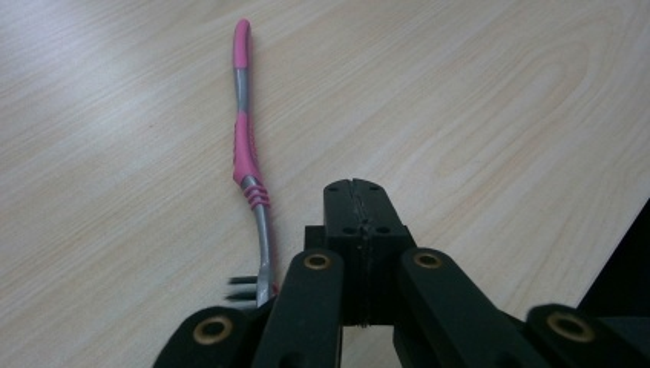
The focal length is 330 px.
Q1. Which has more distance from the camera: the point at 173,40 or the point at 621,85?
A1. the point at 173,40

Q2. Nearer to camera: the point at 31,239, or the point at 132,92?
A2. the point at 31,239

Q3. Compute the depth of the point at 603,270 in camera coordinates.
A3. 12.3 cm

Q4. Does the point at 319,71 appear closer to the camera than the point at 284,264 in this picture?
A4. no

Q5. What's the 3D distance the point at 621,85 to the point at 319,71?
A5. 15.5 cm

